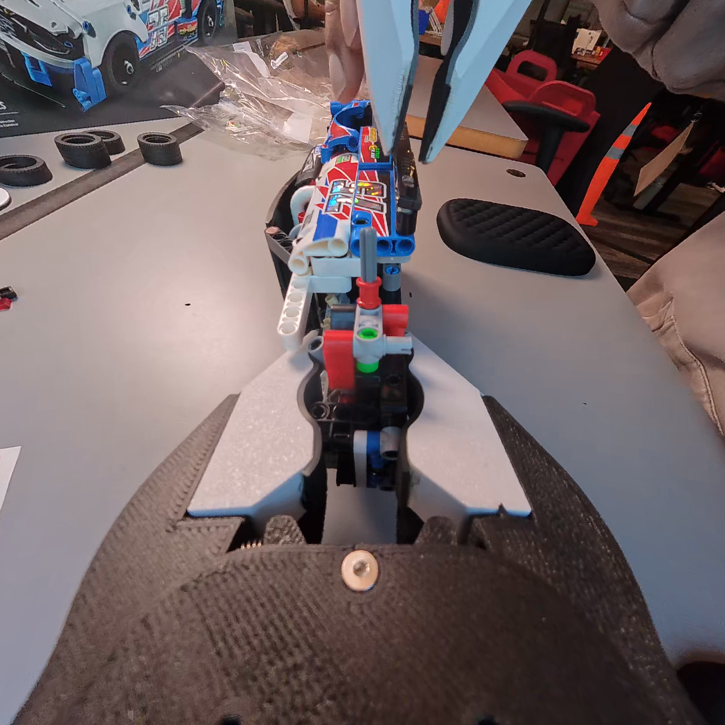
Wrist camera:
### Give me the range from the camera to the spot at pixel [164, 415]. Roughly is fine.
0.17 m.

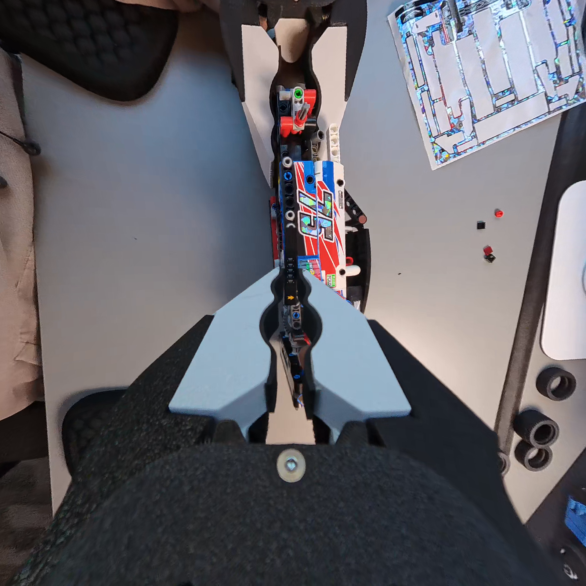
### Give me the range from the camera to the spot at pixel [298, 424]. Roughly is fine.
0.32 m.

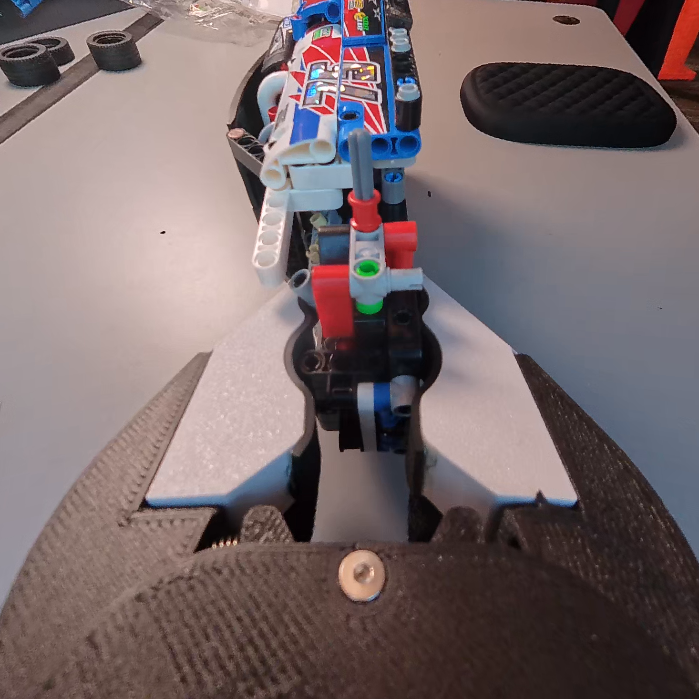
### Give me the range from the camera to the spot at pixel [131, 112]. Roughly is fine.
0.33 m.

